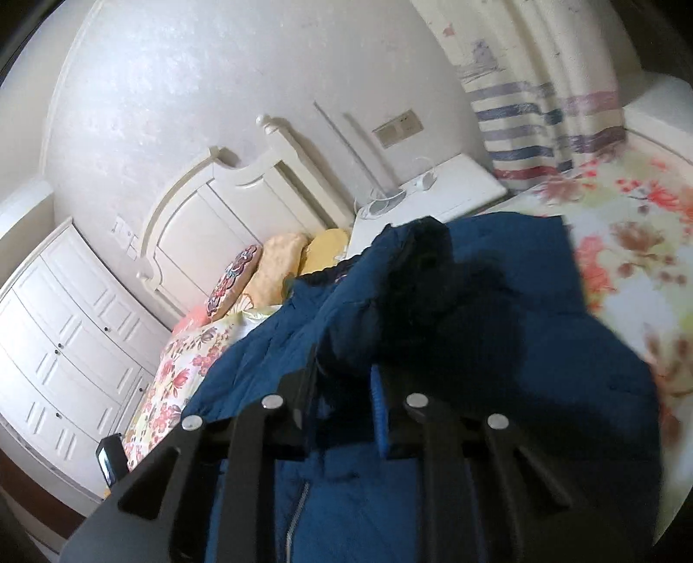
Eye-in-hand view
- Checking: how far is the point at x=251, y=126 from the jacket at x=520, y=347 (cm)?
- 114.8 centimeters
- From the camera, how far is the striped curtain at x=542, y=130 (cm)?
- 45.6 centimeters
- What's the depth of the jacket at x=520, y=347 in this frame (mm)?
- 147 millimeters
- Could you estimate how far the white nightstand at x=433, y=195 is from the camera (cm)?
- 77.4 centimeters
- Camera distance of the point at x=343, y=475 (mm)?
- 169 millimeters
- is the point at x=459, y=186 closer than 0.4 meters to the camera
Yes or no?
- no
